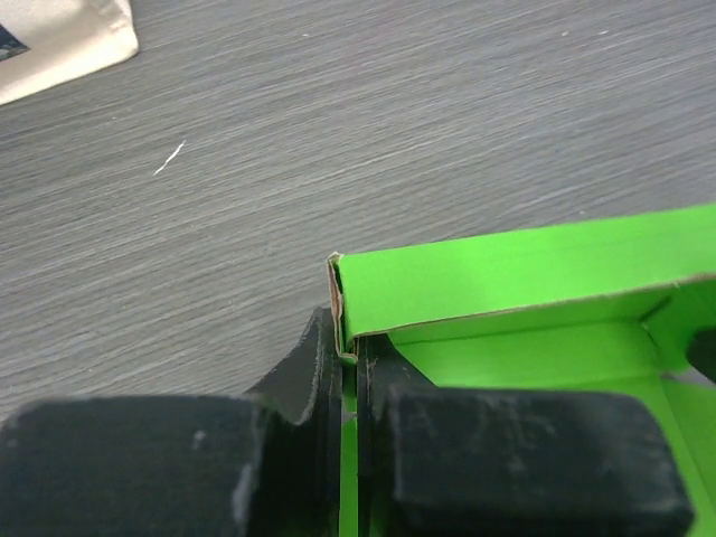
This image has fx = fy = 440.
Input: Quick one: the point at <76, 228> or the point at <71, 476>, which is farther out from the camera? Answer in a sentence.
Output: In terms of distance to the camera, between the point at <71, 476> and the point at <76, 228> the larger belongs to the point at <76, 228>.
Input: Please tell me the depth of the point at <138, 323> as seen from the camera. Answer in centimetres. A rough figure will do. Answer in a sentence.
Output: The distance between the lens and the point at <138, 323> is 20 cm.
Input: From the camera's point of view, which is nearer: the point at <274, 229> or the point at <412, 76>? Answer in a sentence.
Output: Between the point at <274, 229> and the point at <412, 76>, the lens is nearest to the point at <274, 229>.
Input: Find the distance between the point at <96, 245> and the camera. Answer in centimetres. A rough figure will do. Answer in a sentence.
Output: In camera coordinates, the point at <96, 245> has a depth of 22 cm.
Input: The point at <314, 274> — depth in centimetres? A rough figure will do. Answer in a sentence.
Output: In this image, the depth of the point at <314, 274> is roughly 20 cm.
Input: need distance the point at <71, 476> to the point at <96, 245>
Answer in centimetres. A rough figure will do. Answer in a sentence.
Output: Going straight from the point at <71, 476> to the point at <96, 245> covers 22 cm.
